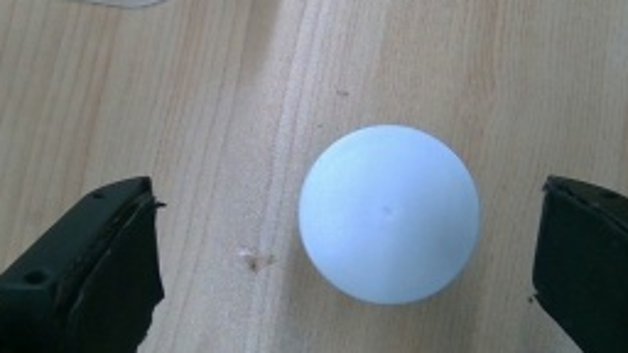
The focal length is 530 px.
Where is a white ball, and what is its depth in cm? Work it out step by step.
Pixel: (388, 199)
Endpoints: (300, 214), (479, 214)
Size in the image = 479 − 300 = 179 px
Real size ≈ 4.1 cm
Distance from the camera = focal length × real size / size in the image = 530 × 4.1 / 179 = 12.1 cm
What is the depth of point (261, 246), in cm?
17.6
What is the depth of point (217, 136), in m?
0.183
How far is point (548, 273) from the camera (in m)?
0.097
